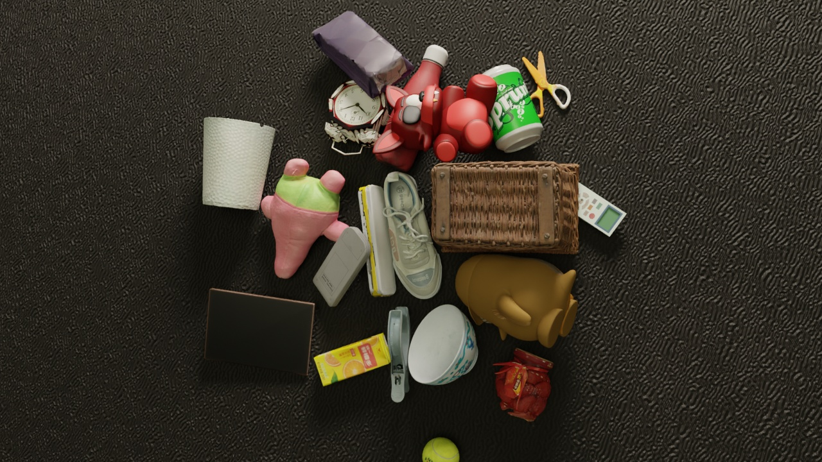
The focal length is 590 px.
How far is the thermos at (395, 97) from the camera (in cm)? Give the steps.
Edges: (431, 44), (404, 171)
Physical size parallel to the image plane ~ 24.1 cm
Size in the image = sqrt((431 - 404)**2 + (171 - 44)**2) = 130 px
Distance from the camera = focal length * physical size / size in the image = 590 * 24.1 / 130 = 109.4 cm
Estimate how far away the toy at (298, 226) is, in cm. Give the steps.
Edges: (291, 159), (291, 276)
Physical size parallel to the image plane ~ 22.4 cm
Size in the image = 276 - 159 = 117 px
Distance from the camera = focal length * physical size / size in the image = 590 * 22.4 / 117 = 113.0 cm
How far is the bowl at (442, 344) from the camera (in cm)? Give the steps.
Edges: (443, 304), (443, 384)
Physical size parallel to the image plane ~ 14.1 cm
Size in the image = 384 - 304 = 80 px
Distance from the camera = focal length * physical size / size in the image = 590 * 14.1 / 80 = 104.0 cm
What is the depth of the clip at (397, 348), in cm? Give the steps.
Edges: (398, 307), (398, 402)
Physical size parallel to the image plane ~ 17.6 cm
Size in the image = 402 - 307 = 95 px
Distance from the camera = focal length * physical size / size in the image = 590 * 17.6 / 95 = 109.3 cm
